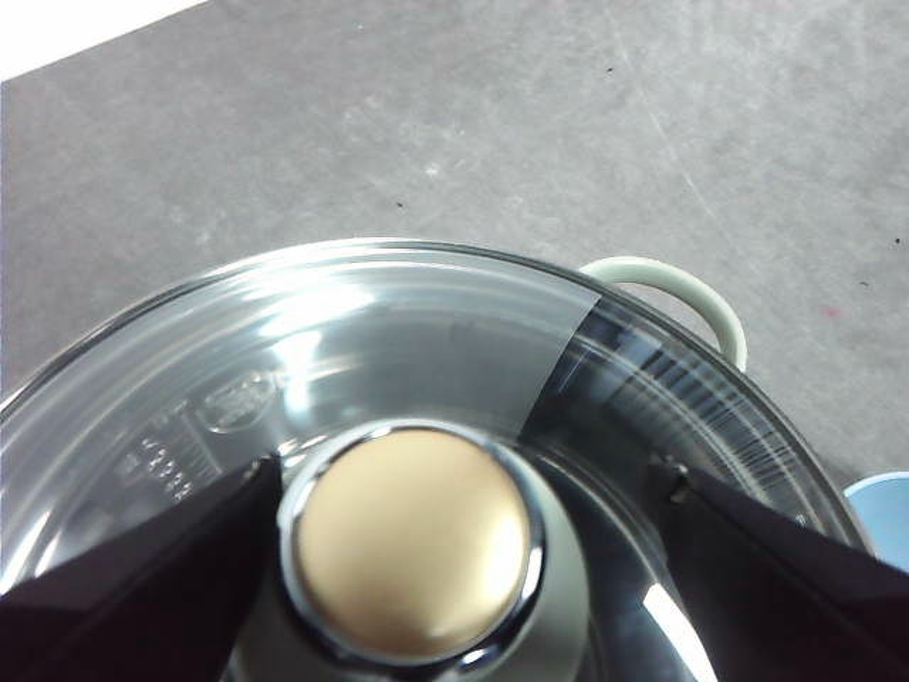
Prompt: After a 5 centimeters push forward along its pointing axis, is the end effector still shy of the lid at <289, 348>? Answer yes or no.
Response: yes

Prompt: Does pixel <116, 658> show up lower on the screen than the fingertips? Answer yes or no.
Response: yes

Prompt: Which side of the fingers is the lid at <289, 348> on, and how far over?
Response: left: 56 millimeters

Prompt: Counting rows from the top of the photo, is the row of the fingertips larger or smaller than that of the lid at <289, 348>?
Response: larger

